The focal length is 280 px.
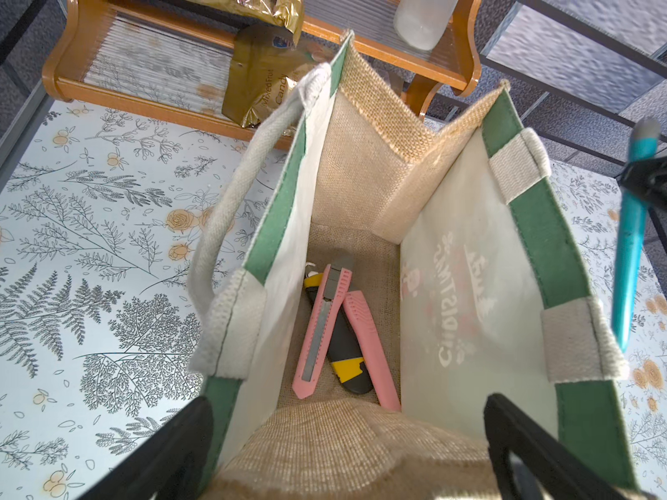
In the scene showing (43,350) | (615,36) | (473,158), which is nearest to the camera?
(473,158)

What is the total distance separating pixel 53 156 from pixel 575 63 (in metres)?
0.806

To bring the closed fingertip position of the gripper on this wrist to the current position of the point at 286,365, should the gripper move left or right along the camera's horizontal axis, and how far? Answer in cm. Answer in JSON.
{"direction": "left", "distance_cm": 5.3}

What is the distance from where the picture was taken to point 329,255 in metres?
0.370

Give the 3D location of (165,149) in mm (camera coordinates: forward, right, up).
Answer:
(374, -218, 123)

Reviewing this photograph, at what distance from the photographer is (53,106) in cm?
35.3

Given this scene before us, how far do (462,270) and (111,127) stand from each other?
0.441 m

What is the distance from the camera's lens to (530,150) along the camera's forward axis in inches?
7.18

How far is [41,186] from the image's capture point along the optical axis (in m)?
0.318

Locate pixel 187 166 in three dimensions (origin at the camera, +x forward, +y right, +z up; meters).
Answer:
(0.375, -0.190, 0.103)

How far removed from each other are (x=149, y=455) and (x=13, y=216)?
0.370 metres

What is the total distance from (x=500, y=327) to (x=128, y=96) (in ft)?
1.517

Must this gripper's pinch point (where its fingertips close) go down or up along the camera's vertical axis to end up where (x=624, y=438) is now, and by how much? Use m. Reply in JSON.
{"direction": "down", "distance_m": 0.026}

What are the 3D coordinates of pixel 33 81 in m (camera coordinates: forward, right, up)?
(0.397, -0.406, 0.214)

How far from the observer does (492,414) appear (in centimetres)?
8.8

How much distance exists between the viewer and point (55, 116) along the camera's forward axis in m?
0.349

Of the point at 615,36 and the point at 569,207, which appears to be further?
the point at 569,207

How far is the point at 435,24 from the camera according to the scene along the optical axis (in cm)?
32.9

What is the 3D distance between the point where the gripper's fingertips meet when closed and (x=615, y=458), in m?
0.126

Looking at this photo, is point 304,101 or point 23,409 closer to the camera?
point 304,101

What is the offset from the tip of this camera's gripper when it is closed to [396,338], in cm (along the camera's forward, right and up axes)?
(24.8, 7.4, -5.2)

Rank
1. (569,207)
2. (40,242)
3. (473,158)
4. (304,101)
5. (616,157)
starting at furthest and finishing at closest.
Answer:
1. (616,157)
2. (569,207)
3. (40,242)
4. (473,158)
5. (304,101)

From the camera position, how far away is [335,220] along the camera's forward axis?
0.358m

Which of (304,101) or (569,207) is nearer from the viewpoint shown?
(304,101)

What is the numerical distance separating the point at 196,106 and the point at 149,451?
0.439 meters

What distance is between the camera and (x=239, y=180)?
0.143 meters

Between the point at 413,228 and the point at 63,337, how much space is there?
0.372 metres
